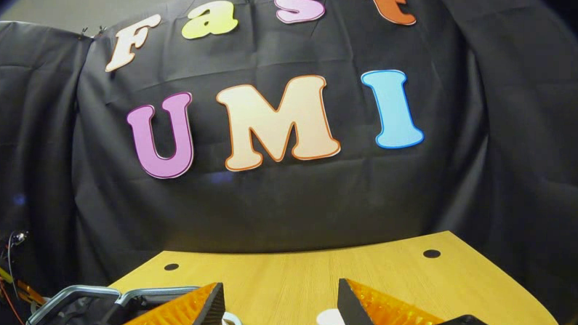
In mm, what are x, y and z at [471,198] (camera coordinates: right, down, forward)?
(694, 132, 671)

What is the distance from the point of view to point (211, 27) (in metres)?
0.80

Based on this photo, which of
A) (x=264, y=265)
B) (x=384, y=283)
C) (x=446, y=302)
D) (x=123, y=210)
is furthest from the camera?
(x=123, y=210)

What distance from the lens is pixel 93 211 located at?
0.77 m

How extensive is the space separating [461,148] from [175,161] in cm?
103.4

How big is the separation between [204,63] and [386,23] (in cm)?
74.6

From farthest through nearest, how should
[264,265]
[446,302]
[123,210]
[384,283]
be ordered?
[123,210]
[264,265]
[384,283]
[446,302]

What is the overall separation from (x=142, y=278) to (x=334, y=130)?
0.86 meters

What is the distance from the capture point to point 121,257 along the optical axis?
765mm

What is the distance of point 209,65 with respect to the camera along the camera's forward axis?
2.546 feet

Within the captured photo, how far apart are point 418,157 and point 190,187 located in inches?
31.20

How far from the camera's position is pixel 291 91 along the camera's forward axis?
2.457 ft

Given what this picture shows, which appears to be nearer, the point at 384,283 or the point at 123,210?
the point at 384,283

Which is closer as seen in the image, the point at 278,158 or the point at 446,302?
the point at 446,302

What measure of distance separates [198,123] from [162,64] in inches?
14.84

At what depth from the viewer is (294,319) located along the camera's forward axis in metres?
0.40

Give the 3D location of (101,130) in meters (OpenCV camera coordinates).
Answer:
(-0.829, -0.190, 0.781)

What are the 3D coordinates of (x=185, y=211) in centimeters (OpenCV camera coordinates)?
(-37.5, 19.8, 76.7)

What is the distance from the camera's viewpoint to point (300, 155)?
2.410 feet

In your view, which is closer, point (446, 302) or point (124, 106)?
point (446, 302)

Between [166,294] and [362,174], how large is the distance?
68.5 cm

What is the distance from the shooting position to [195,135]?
2.503ft

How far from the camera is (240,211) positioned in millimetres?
756
